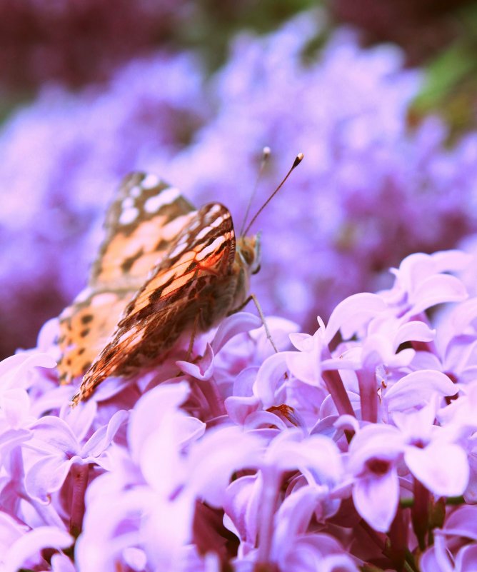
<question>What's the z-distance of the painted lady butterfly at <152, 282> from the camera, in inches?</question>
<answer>around 5.6 in</answer>
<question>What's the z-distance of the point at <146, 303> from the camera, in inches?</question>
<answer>around 5.5 in</answer>
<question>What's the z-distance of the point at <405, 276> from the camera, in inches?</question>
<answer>around 5.6 in</answer>
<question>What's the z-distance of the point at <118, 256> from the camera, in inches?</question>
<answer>around 6.8 in</answer>
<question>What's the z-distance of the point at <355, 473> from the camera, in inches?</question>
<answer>around 4.5 in</answer>
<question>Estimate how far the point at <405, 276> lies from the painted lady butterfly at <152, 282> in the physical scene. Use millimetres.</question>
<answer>around 30 mm</answer>
